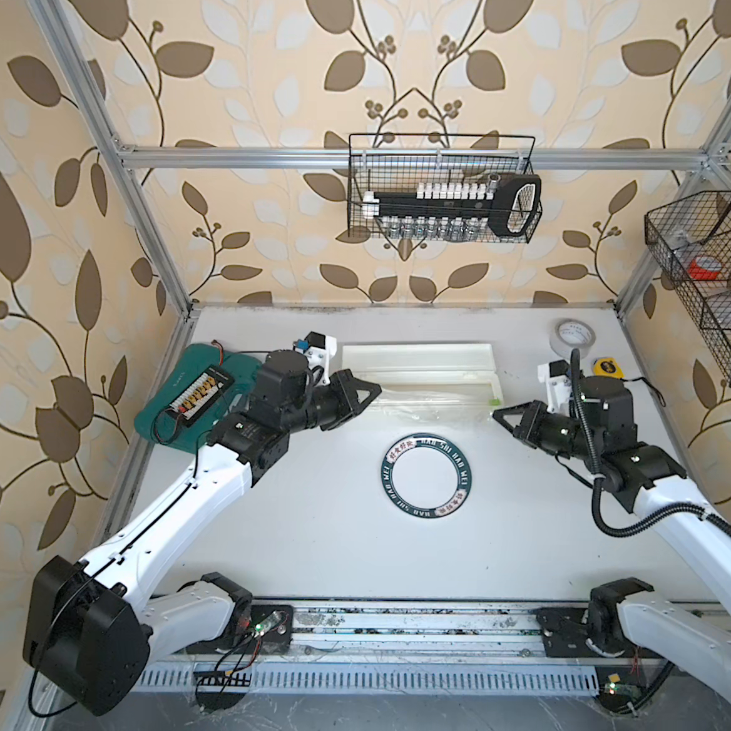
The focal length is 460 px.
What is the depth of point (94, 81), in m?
0.844
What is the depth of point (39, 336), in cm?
76.1
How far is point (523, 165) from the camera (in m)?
0.925
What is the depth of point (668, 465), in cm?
56.8
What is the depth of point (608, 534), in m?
0.536
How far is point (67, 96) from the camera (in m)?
0.826
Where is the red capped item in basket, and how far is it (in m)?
(701, 267), 0.821 m
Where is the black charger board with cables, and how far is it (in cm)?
(191, 403), 96.2 cm
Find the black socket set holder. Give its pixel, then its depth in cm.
(507, 206), 85.8 cm
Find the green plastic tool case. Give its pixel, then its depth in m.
(155, 422), 0.937 m
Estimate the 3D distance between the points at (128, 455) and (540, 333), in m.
1.017
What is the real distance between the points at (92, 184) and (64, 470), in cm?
54.0
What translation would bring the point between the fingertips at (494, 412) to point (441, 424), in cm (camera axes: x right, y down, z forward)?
-8.8, 2.3, 2.1
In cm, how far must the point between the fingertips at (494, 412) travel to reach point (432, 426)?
10.9
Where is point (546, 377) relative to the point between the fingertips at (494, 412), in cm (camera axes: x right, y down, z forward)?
7.0, -6.5, -5.4
